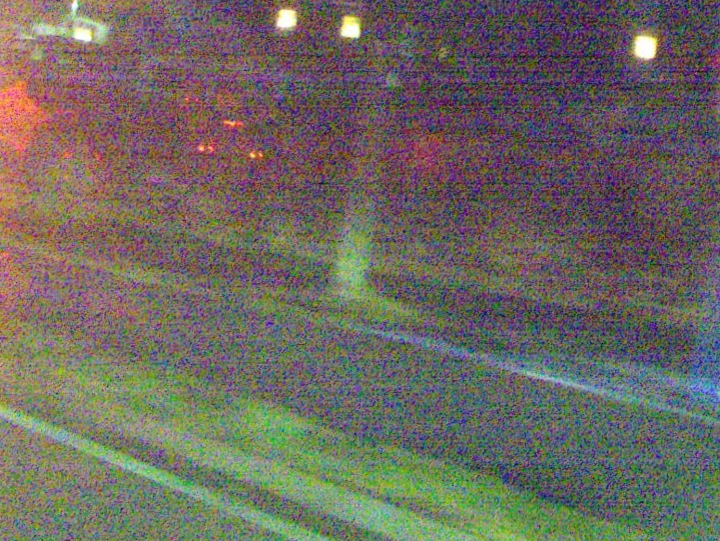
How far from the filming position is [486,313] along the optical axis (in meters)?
13.6

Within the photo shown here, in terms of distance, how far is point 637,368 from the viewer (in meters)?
10.0

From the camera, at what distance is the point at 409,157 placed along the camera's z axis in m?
17.9

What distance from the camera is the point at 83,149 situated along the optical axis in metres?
21.1

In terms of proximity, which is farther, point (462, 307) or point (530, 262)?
point (530, 262)

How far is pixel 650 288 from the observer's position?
1572 centimetres

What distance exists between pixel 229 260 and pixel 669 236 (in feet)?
23.1

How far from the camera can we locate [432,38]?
1106 cm

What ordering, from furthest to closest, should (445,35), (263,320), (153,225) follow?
1. (153,225)
2. (445,35)
3. (263,320)

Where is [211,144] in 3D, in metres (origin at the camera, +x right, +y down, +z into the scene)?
(-2.78, -2.35, 19.69)

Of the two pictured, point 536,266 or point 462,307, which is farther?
point 536,266

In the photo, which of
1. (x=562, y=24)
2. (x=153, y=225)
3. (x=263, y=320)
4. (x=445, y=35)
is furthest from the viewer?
(x=562, y=24)

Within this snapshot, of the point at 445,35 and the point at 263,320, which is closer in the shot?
the point at 263,320

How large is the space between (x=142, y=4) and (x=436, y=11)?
51527mm

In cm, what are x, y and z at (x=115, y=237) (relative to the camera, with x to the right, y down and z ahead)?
(-400, -57, 1761)

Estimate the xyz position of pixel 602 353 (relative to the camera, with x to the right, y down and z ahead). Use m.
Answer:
(2.69, 0.90, 10.73)

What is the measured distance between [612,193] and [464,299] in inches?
125

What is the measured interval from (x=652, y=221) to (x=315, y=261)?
6207 millimetres

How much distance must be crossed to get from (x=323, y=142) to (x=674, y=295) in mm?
7159

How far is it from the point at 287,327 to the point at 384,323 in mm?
1719

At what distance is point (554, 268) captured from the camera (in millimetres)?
16564

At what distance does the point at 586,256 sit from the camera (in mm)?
16244

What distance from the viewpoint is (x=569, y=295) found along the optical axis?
53.4ft
